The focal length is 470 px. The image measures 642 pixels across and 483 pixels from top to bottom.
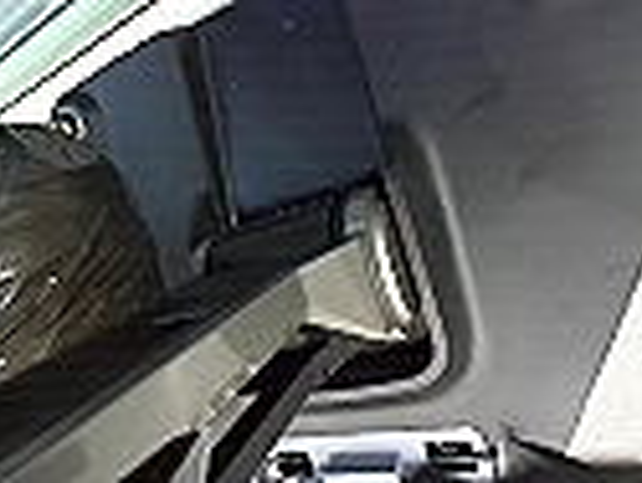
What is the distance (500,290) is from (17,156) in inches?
14.34

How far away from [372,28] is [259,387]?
324mm

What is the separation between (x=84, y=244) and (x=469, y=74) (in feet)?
1.068

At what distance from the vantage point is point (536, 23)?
378mm

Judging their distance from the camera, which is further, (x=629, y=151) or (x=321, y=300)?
(x=629, y=151)

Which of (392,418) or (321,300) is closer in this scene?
(321,300)

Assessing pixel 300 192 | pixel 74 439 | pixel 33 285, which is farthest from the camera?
pixel 300 192

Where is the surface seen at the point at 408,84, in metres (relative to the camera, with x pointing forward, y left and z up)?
(0.409, -0.075, 0.137)

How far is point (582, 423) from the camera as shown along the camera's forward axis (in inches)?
15.27

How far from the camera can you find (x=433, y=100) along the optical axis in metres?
0.403

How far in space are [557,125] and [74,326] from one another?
1.241ft

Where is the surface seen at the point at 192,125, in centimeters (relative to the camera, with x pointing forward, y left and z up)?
(51.4, 14.5, 13.0)

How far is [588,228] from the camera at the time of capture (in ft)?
1.239

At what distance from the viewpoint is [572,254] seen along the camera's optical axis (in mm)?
382

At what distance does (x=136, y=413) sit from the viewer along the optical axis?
0.154 m

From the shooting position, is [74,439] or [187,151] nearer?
[74,439]

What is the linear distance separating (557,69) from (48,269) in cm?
39.1

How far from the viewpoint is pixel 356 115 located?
43.5cm

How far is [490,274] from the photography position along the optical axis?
0.398 metres

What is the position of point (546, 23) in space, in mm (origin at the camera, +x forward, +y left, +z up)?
(375, -177, 173)

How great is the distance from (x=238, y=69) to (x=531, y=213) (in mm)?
322

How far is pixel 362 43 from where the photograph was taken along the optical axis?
42.1cm

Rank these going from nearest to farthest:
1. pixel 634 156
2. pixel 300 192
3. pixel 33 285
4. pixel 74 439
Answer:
pixel 74 439 → pixel 33 285 → pixel 634 156 → pixel 300 192
